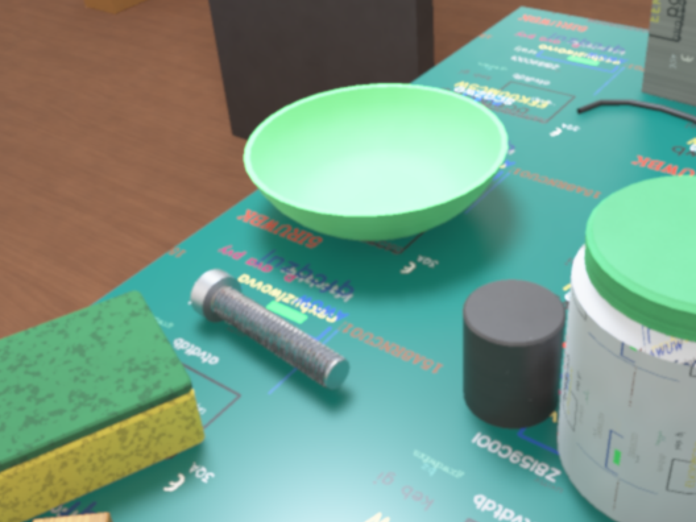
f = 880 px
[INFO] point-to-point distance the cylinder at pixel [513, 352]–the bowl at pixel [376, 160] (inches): 9.1
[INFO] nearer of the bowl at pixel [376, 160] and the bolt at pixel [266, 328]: bolt
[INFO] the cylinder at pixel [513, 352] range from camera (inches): 13.7
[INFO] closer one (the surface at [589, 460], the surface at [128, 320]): surface at [589, 460]
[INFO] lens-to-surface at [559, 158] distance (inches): 21.5
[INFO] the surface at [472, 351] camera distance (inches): 14.2
